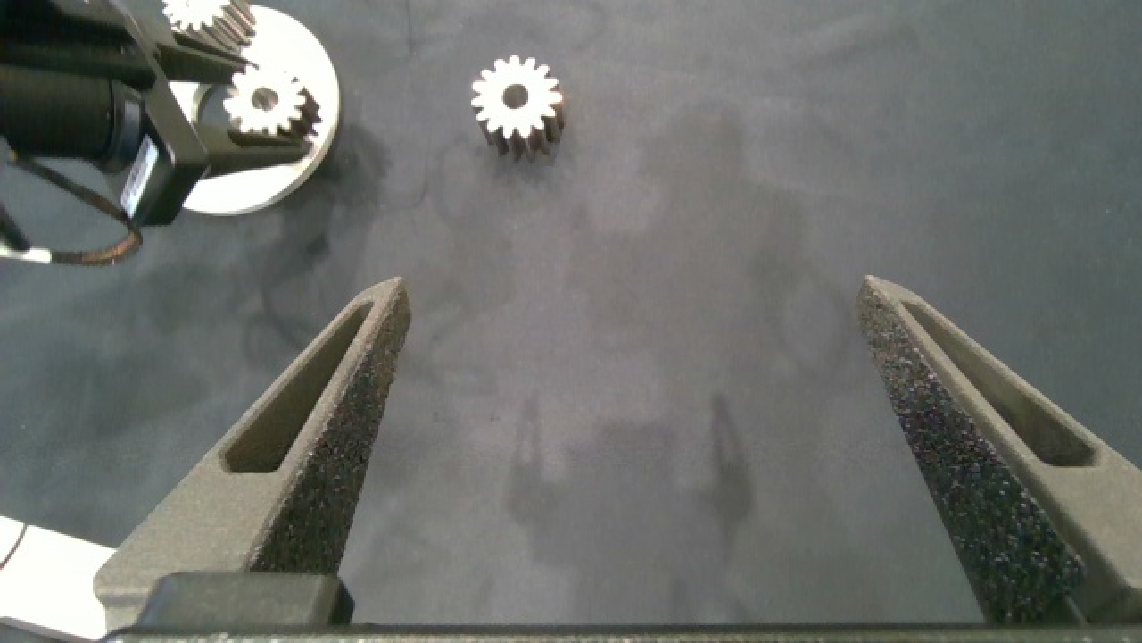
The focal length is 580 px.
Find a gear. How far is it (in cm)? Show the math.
Pixel: (518, 104)
Opposite edges: (502, 60), (536, 150)
Span in the image = √((536 − 502)² + (150 − 60)²) = 96 px
Real span ≈ 5.2 cm
Depth = focal length × real span / span in the image = 580 × 5.2 / 96 = 31.4 cm
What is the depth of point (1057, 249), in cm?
32.2
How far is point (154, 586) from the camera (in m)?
0.063
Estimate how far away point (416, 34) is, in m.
0.368
